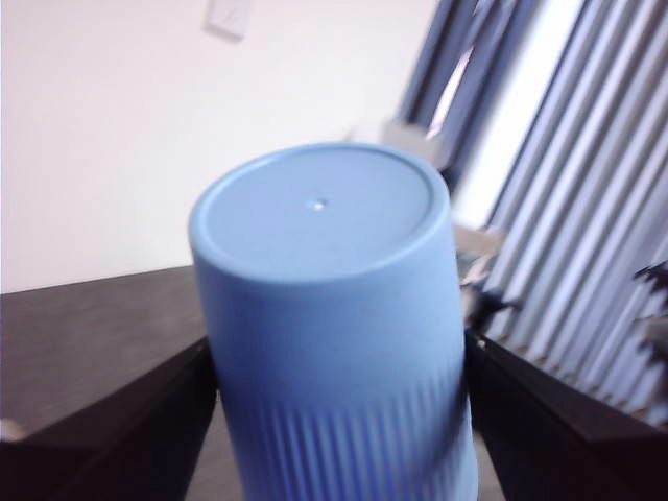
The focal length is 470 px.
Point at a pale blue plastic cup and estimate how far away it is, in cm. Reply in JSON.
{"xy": [325, 262], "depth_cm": 8.4}
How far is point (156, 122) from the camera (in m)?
0.775
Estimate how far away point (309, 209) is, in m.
0.097
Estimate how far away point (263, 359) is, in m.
0.090
